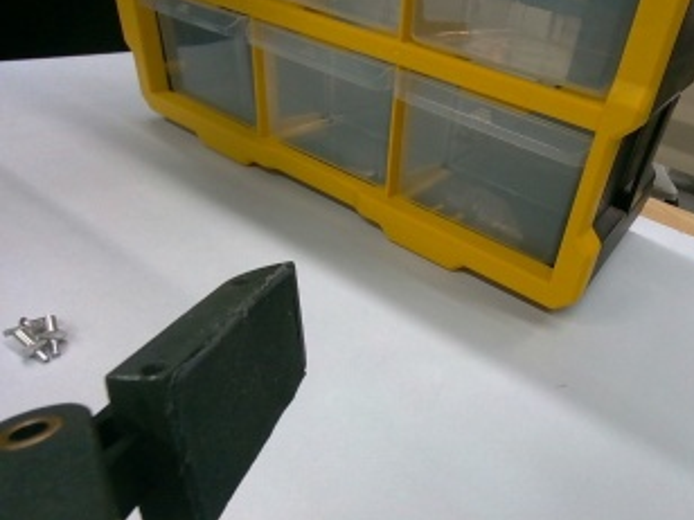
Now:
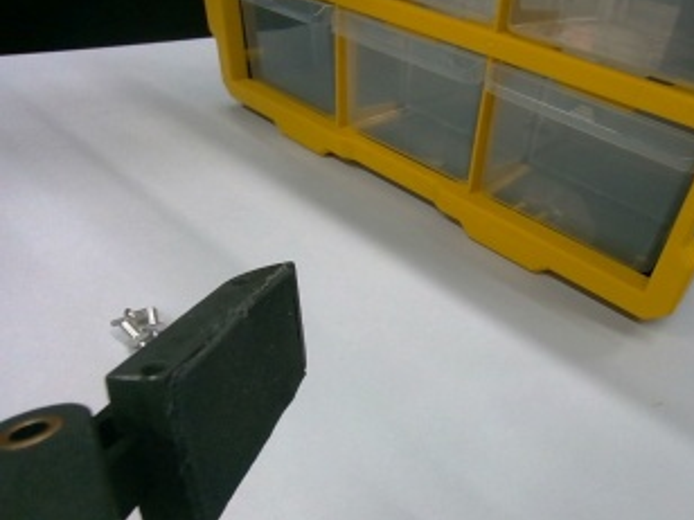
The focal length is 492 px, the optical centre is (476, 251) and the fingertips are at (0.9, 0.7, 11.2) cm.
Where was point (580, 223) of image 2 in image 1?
[494, 222]
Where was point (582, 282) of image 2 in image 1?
[495, 277]
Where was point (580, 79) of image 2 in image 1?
[478, 84]
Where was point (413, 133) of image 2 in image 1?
[338, 143]
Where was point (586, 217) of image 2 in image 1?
[503, 216]
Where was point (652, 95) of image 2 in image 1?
[541, 97]
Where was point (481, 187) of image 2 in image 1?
[398, 191]
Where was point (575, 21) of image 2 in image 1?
[484, 32]
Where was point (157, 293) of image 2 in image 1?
[59, 302]
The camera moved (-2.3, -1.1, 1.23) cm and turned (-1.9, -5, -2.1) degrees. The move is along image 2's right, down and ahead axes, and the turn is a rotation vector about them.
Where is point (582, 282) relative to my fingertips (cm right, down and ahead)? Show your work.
Match in image 1: (495, 277)
Lens distortion: small
Without the rotation = (495, 277) rotated by (1.9, 5, 2.1) degrees = (538, 262)
Parallax in x = 538 - 582 = -44 px
Pixels from centre = 538 - 476 = 62 px
Depth = (focal length * move right - pixels from centre * move ahead) / parallax = (492 * (-2.3) - 62 * 1.23) / (-44) = (-1131.6 - 76.26) / (-44) = -1207.86 / (-44) = 27.5 cm
Right of the camera = (x - centre x) * depth / focal length = (582 - 476) * 27.5 / 492 = 5.9 cm
Down from the camera = (y - centre y) * depth / focal length = (282 - 251) * 27.5 / 492 = 1.7 cm
From the fingertips = (right, down, depth) - fingertips = (5.9, 1.7, 27.5) - (0.9, 0.7, 11.2) = (5.0, 1.0, 16.3) cm
Between the fingers? no
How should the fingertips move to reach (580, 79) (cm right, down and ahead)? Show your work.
Match in image 1: (478, 84)
Lens distortion: small
Without the rotation = (478, 84) rotated by (1.9, 5, 2.1) degrees = (528, 66)
Parallax in x = 528 - 580 = -52 px
Pixels from centre = 528 - 476 = 52 px
Depth = (focal length * move right - pixels from centre * move ahead) / parallax = (492 * (-2.3) - 52 * 1.23) / (-52) = (-1131.6 - 63.96) / (-52) = -1195.56 / (-52) = 23.0 cm
Right of the camera = (x - centre x) * depth / focal length = (580 - 476) * 23.0 / 492 = 4.9 cm
Down from the camera = (y - centre y) * depth / focal length = (79 - 251) * 23.0 / 492 = -8.0 cm
From the fingertips = (right, down, depth) - fingertips = (4.9, -8.0, 23.0) - (0.9, 0.7, 11.2) = (4.0, -8.7, 11.8) cm
Between the fingers? no
